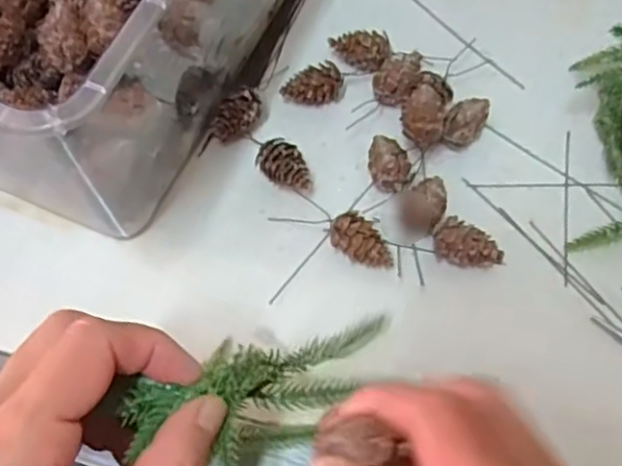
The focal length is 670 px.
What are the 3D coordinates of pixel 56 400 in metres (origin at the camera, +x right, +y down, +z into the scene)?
(-0.074, 0.048, 0.190)

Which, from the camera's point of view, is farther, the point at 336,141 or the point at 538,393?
the point at 336,141

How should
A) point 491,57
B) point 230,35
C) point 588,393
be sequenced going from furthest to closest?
point 491,57
point 230,35
point 588,393

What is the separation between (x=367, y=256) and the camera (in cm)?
34.7

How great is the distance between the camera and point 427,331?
1.149 ft

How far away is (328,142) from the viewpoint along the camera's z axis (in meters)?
0.394

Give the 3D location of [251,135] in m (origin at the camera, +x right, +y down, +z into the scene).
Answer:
(-0.035, -0.058, 0.395)

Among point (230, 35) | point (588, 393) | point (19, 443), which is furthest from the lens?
point (230, 35)

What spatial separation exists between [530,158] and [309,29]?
162mm

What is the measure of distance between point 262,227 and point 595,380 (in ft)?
0.617

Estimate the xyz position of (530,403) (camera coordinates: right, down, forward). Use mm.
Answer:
(109, 85, 336)

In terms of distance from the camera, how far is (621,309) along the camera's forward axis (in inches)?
13.69

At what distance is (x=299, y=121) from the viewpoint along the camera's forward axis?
1.315 ft

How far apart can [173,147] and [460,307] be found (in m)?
0.175

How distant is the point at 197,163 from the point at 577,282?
0.722 ft

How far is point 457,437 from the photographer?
0.179 meters

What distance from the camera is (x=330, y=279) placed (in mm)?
358

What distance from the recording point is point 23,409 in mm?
186

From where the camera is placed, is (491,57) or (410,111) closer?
(410,111)

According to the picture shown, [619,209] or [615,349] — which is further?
[619,209]

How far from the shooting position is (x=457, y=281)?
14.12 inches

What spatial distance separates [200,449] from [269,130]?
0.224 meters

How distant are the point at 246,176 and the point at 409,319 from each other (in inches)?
4.84
